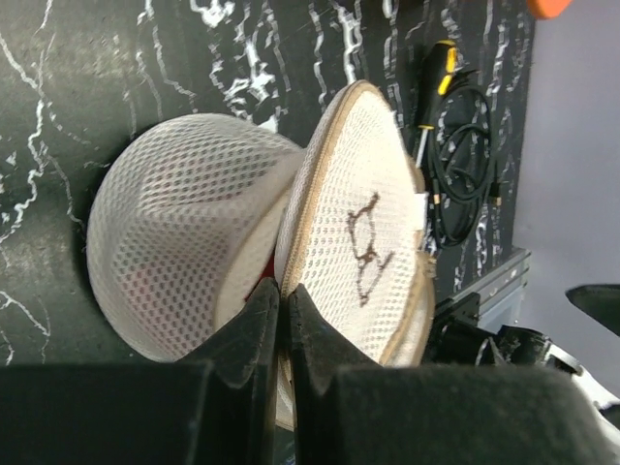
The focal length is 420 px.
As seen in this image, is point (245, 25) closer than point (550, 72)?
Yes

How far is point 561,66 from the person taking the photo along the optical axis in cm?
63.0

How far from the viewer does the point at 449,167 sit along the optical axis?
481mm

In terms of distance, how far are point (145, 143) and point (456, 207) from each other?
41.5 centimetres

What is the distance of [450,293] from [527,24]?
0.378m

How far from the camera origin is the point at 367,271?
210 mm

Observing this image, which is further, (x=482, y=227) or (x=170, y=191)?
(x=482, y=227)

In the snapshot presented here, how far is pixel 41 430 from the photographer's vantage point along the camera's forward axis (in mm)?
29

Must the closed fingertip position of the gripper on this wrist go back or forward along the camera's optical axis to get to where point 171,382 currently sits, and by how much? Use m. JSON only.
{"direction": "back", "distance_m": 0.116}

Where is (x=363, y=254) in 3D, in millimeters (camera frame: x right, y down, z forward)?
(26, 11, 203)

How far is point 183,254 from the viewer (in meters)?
0.187

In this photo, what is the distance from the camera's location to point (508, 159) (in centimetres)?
61.9

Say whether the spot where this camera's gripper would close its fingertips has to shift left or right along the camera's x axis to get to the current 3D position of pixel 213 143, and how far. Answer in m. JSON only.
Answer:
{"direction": "left", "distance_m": 0.039}

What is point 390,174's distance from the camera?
218 millimetres

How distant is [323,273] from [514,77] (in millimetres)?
542

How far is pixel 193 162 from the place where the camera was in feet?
0.659

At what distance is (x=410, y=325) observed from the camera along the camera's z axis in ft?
0.834

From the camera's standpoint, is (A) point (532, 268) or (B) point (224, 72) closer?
(B) point (224, 72)

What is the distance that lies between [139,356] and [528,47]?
626 mm

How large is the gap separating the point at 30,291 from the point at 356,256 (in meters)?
0.173

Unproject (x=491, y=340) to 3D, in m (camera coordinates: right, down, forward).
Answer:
(0.220, 0.131, 0.514)

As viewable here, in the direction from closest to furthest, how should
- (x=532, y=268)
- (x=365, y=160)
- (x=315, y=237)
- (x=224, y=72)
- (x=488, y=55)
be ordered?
(x=315, y=237) → (x=365, y=160) → (x=224, y=72) → (x=488, y=55) → (x=532, y=268)

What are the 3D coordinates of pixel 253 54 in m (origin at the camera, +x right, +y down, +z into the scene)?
(-0.039, -0.121, 0.285)

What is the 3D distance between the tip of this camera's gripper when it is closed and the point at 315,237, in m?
0.026

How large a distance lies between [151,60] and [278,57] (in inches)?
3.81

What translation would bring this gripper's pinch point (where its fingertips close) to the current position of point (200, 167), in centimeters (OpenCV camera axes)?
(-4.3, -5.0, 5.0)

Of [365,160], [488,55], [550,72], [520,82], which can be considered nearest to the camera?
[365,160]
